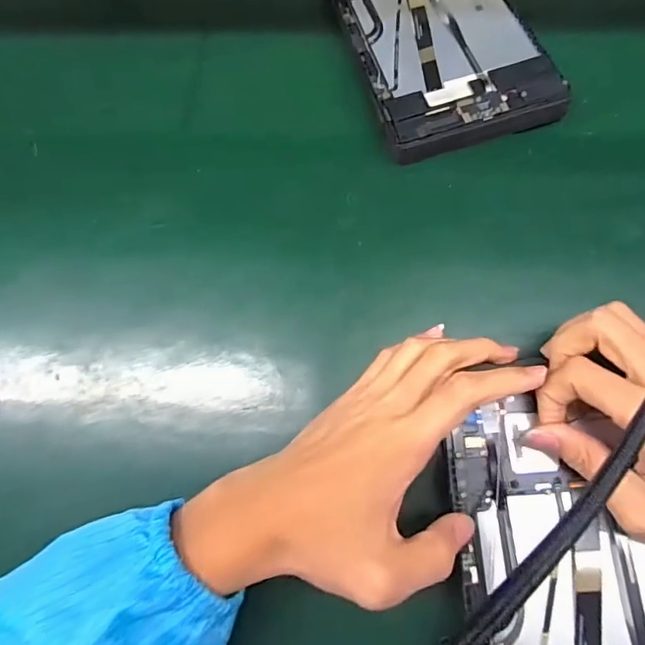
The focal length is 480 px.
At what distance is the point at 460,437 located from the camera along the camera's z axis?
30.6cm

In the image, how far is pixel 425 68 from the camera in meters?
0.37

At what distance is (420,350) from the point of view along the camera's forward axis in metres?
0.31

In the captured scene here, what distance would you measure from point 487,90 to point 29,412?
0.42m

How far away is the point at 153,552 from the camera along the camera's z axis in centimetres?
28.6

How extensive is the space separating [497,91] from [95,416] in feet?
1.26

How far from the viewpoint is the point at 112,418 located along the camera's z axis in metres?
0.37

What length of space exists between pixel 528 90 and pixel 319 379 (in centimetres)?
28.0

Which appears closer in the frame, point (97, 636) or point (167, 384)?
point (97, 636)

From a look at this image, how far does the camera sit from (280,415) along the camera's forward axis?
357 millimetres

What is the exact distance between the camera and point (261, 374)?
1.206ft

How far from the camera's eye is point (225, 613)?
0.28 meters

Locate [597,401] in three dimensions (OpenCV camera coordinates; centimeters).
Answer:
(14.8, 4.0, 25.4)

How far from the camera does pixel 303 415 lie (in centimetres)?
36.0

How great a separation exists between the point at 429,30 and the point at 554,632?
0.43 metres

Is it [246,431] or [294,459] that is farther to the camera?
[246,431]

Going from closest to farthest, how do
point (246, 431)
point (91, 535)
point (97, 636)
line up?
point (97, 636) → point (91, 535) → point (246, 431)

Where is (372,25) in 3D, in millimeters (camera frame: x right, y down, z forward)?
(45, -265, 387)

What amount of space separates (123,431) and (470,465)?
0.763 feet

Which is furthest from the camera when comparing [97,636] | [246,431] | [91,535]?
[246,431]

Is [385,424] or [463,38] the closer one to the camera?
[385,424]

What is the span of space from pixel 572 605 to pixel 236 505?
19.0 cm

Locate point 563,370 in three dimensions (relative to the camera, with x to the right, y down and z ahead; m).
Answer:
(0.139, 0.025, 0.271)
